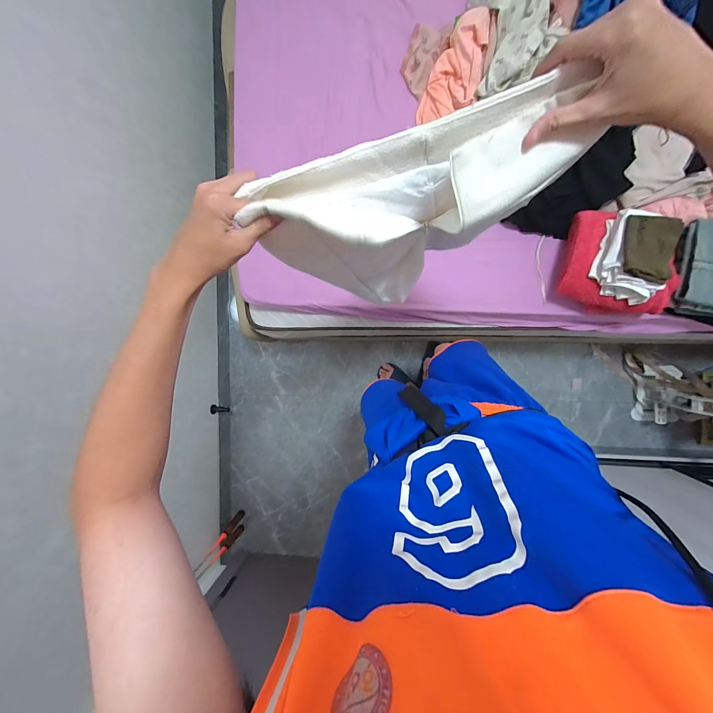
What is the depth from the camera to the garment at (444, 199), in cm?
39.4
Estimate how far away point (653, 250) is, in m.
0.692
